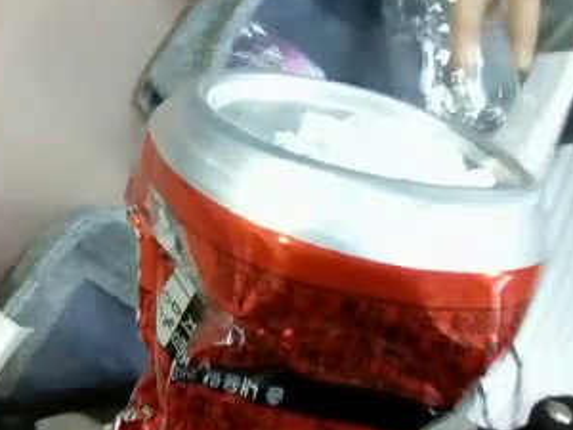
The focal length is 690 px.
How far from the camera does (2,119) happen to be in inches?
14.48

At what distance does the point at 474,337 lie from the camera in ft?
0.31

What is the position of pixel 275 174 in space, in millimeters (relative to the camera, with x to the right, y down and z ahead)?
(-1, -5, 90)

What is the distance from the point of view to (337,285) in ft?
0.29

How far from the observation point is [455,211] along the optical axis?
91 mm

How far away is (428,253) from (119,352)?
13.42 inches

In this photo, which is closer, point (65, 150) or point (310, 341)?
point (310, 341)

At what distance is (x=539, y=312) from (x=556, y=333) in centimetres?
4.6

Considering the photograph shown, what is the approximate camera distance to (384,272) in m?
0.09

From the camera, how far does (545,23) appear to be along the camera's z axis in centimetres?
51.1

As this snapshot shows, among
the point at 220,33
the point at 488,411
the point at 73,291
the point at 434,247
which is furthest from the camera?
the point at 488,411

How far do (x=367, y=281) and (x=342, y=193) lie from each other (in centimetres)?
1.2

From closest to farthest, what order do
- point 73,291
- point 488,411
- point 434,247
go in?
point 434,247
point 73,291
point 488,411

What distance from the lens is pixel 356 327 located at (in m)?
0.09

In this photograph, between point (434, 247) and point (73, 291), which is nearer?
point (434, 247)

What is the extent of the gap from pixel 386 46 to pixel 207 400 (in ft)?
1.40

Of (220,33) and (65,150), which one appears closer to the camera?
(220,33)

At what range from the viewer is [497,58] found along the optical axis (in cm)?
52.0

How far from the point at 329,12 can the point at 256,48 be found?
0.07m

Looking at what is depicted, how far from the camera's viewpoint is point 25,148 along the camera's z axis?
0.37m

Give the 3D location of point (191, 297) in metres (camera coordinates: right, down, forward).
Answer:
(-0.013, 0.012, 0.096)

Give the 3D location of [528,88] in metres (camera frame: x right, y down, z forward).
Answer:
(0.178, -0.090, 0.480)

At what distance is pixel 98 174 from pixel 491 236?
33.4 cm
